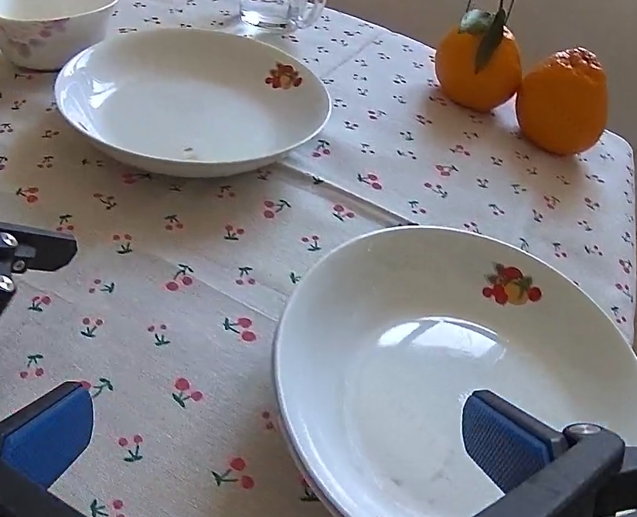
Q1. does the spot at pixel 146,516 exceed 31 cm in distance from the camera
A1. No

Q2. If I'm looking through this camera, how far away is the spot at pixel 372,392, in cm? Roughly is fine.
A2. 25 cm

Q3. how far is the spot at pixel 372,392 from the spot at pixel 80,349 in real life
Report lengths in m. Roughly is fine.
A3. 0.13 m

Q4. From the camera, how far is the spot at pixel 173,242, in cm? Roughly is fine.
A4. 30 cm

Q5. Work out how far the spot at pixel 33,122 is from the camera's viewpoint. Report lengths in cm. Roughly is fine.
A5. 35 cm

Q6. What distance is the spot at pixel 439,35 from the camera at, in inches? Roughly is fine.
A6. 47 in

